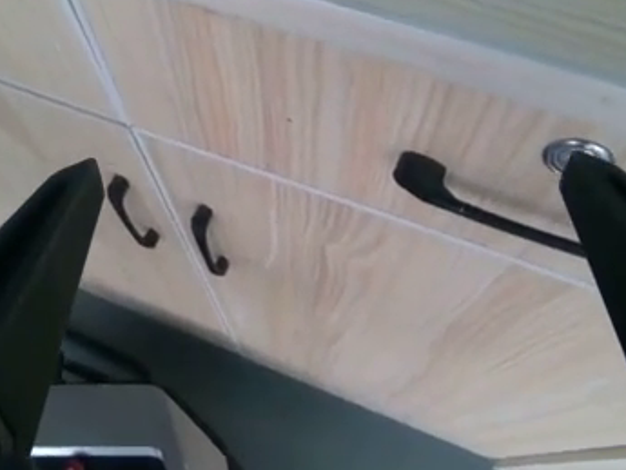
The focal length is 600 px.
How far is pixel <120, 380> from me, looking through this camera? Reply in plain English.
It's 1.019 m away.
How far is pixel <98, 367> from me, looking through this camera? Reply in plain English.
It's 1.017 m away.
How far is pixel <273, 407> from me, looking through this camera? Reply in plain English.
It's 1.021 m away.
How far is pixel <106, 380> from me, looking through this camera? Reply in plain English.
It's 1.016 m away.
